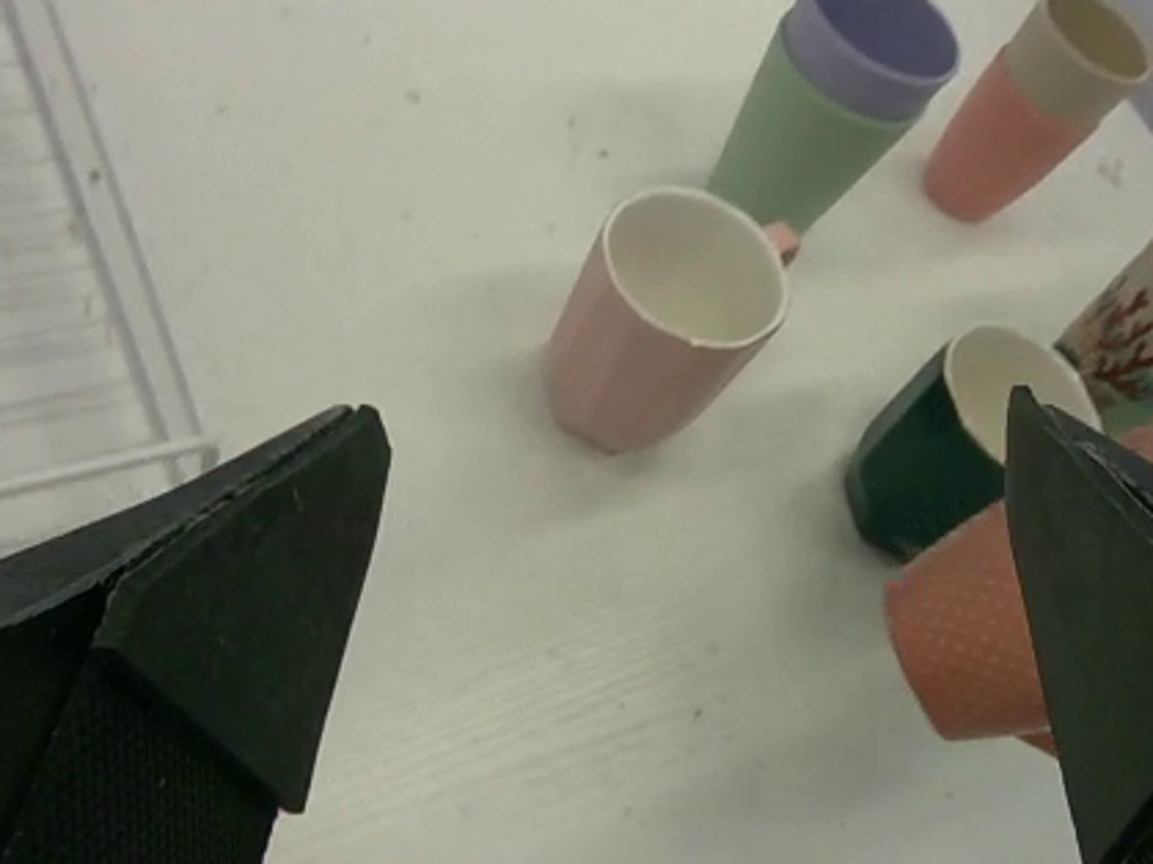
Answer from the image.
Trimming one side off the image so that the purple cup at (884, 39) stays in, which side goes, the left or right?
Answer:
left
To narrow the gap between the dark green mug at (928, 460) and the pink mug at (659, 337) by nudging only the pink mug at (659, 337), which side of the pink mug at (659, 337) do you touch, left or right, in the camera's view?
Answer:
left
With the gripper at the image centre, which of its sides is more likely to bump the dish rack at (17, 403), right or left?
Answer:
left
